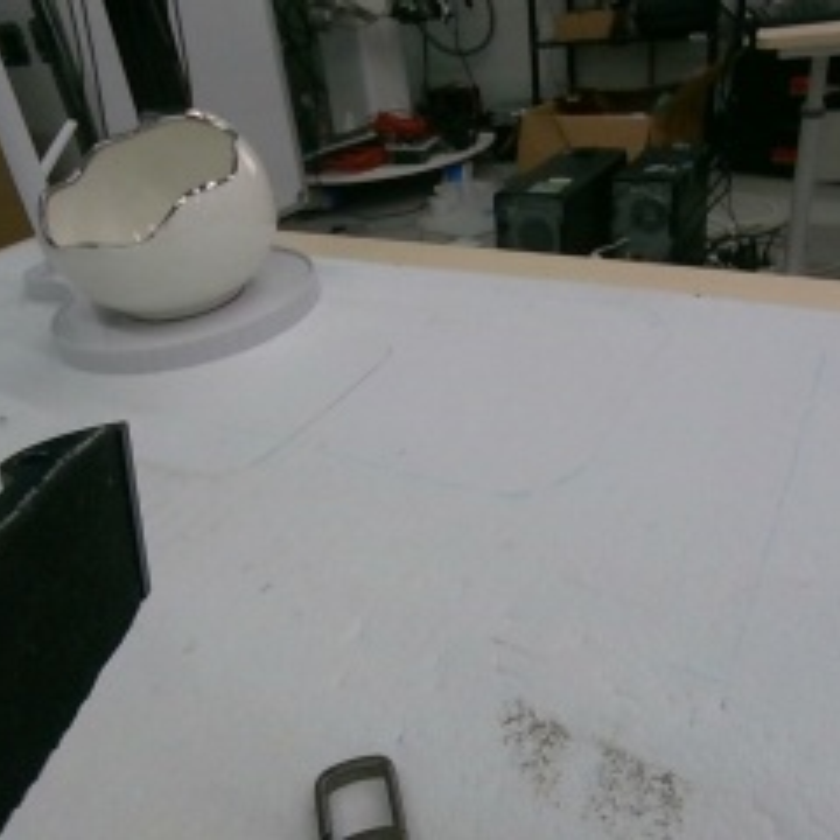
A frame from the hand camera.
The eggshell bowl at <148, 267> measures 13 cm across.
